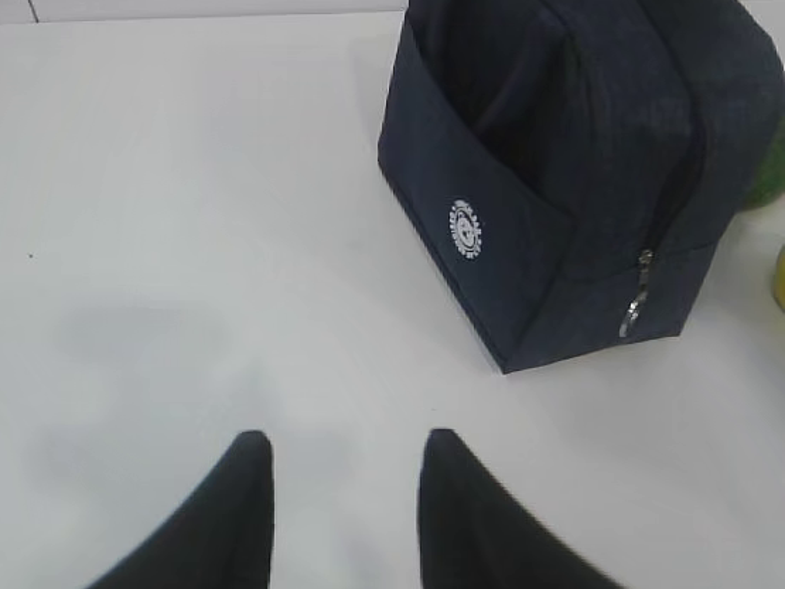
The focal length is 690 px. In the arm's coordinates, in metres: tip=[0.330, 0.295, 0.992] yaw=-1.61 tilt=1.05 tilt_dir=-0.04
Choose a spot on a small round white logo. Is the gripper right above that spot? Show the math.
Small round white logo: pixel (463, 225)
Where the gripper would land: below the picture
Error right in the picture ≈ 0.072 m
Error up in the picture ≈ 0.233 m
Picture right, in the arm's axes = (cos(yaw), sin(yaw)) = (cos(-1.61), sin(-1.61)) = (-0.039, -0.999)
Picture up, in the arm's axes = (-sin(yaw), cos(yaw)) = (0.999, -0.039)
Move = error right × picture right + error up × picture up = 0.072 × (-0.039, -0.999) + 0.233 × (0.999, -0.039) = (0.230, -0.081) m
New position = tip + move = (0.330, 0.295) + (0.230, -0.081) = (0.560, 0.214) m
Length of the move = √(0.230² + (-0.081)²) = 0.244 m
Lined up (within 0.02 m)? 0.244 ≥ 0.02, so no
